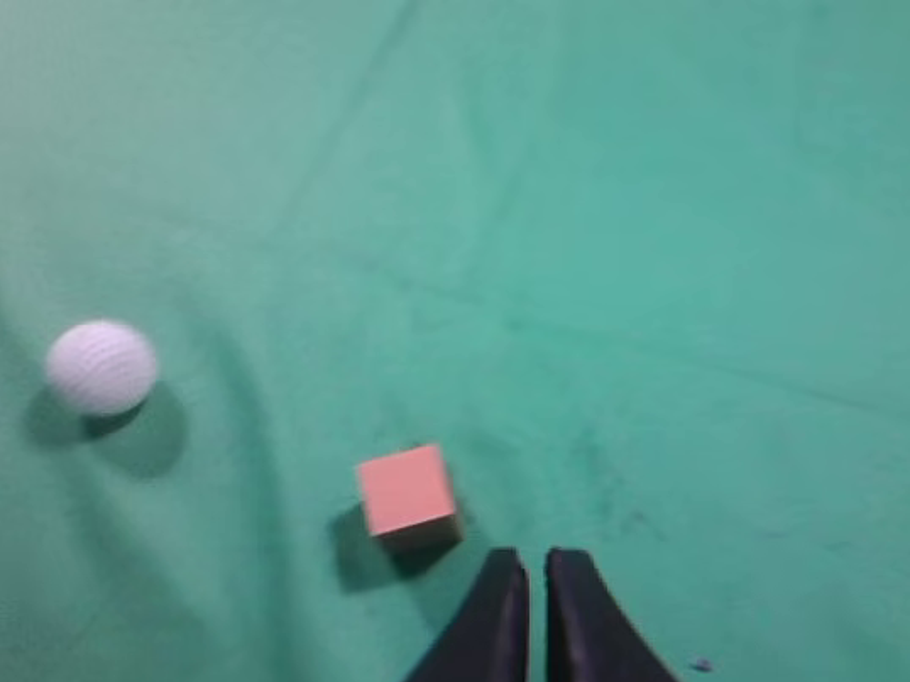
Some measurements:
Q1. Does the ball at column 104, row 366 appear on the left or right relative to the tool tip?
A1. left

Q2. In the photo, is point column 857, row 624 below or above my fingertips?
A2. below

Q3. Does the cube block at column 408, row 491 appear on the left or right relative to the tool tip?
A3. left

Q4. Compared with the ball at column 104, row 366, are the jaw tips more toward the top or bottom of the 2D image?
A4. bottom

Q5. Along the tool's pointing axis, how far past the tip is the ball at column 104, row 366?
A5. about 21.1 cm

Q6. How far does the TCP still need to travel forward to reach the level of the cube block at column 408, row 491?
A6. about 16.6 cm

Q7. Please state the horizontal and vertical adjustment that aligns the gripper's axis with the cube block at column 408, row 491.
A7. 4.3 cm to the left and 9.5 cm down

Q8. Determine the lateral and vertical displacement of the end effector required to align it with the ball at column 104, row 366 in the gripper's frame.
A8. 16.7 cm to the left and 6.2 cm down

